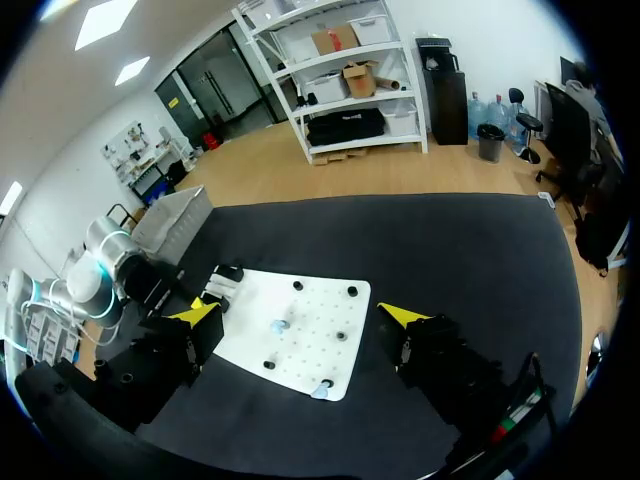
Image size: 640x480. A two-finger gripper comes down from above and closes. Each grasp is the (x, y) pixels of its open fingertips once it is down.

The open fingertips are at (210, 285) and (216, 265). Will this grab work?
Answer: No

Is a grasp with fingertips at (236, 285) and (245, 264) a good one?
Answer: Yes

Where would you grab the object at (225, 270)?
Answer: [[225, 283], [232, 264]]

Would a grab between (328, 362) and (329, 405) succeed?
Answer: Yes

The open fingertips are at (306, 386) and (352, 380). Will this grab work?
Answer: No

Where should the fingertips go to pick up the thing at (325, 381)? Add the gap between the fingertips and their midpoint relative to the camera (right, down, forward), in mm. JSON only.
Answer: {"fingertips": [[325, 369], [330, 398]], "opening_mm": 38, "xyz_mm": [24, 173, 199]}

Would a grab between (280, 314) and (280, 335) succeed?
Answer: Yes

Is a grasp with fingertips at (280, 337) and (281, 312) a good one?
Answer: Yes

